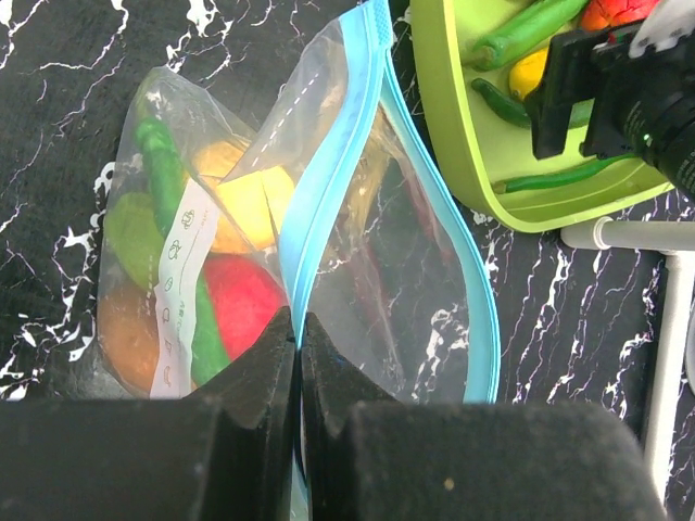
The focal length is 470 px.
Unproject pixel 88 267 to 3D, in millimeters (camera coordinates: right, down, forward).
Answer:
(-188, 5, 323)

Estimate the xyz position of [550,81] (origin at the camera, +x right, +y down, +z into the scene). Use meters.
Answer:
(0.143, -0.127, 0.346)

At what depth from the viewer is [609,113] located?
344 millimetres

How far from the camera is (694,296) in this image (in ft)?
2.167

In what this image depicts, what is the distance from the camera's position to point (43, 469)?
1.13 inches

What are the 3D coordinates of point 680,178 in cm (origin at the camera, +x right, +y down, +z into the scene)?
(19.3, -4.8, 29.1)

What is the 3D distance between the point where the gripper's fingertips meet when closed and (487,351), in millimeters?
75

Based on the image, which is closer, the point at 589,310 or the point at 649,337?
the point at 589,310

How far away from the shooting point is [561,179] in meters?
0.508

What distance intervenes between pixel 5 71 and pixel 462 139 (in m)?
0.329

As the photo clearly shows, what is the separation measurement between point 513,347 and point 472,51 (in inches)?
11.90

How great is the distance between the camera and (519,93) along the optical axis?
0.463 meters

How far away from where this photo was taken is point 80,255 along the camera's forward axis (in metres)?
0.320

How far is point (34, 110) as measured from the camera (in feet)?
0.987

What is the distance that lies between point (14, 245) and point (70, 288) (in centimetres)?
4.6

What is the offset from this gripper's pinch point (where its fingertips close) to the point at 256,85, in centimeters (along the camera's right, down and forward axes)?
(-5.6, -15.9, 22.2)

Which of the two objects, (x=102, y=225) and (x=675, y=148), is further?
(x=102, y=225)

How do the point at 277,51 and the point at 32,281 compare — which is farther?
the point at 277,51

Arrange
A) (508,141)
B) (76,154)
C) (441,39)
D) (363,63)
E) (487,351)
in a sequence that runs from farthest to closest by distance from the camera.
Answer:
1. (508,141)
2. (441,39)
3. (76,154)
4. (487,351)
5. (363,63)

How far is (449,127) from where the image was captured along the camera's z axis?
392 mm

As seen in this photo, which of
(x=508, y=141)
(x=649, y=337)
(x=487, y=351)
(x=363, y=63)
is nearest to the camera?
(x=363, y=63)

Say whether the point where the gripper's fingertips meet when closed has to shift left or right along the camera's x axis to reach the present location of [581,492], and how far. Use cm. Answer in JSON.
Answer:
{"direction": "right", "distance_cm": 3.1}

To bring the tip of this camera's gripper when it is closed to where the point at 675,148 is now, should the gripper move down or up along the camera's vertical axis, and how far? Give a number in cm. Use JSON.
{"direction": "up", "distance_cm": 8.5}

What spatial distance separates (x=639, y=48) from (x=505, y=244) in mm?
222

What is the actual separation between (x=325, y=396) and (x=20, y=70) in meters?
0.341

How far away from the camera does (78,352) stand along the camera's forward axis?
1.063 feet
